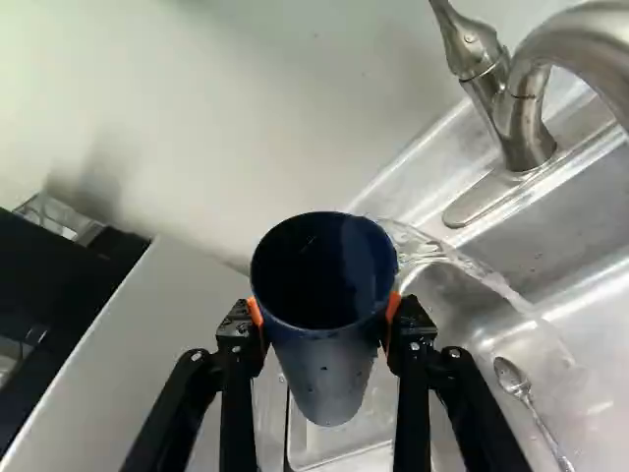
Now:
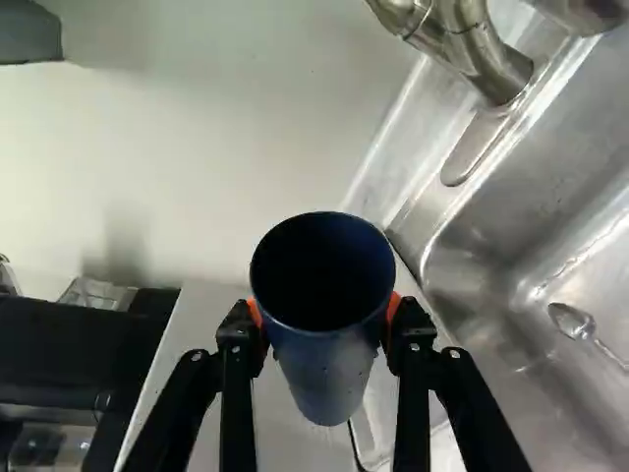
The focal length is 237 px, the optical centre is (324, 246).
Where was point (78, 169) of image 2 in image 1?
[82, 79]
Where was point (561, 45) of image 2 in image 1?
[586, 138]
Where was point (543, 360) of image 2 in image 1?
hidden
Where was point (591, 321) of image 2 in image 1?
[528, 381]
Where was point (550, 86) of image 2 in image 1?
[561, 172]
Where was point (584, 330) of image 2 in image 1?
[519, 389]
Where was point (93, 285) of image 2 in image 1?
[54, 207]
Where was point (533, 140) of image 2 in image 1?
[531, 212]
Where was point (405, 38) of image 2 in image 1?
[461, 81]
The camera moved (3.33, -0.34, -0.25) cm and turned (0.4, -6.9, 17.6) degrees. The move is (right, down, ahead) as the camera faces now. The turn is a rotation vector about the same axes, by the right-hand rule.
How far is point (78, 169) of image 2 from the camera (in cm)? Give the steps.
Same point in image 1: (82, 79)
Lens distortion: too large to triangulate
Estimated depth ≈ 36.0 cm
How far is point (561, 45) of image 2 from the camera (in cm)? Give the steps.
Same point in image 1: (586, 138)
Lens distortion: too large to triangulate
Estimated depth ≈ 23.9 cm
